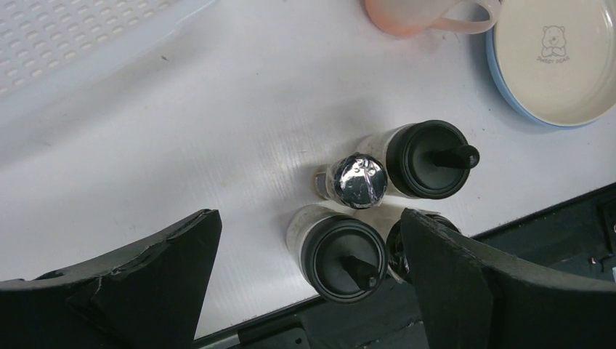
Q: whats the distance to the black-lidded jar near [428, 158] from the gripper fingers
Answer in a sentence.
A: From the end effector fingertips to the black-lidded jar near [428, 158] it is 126 millimetres.
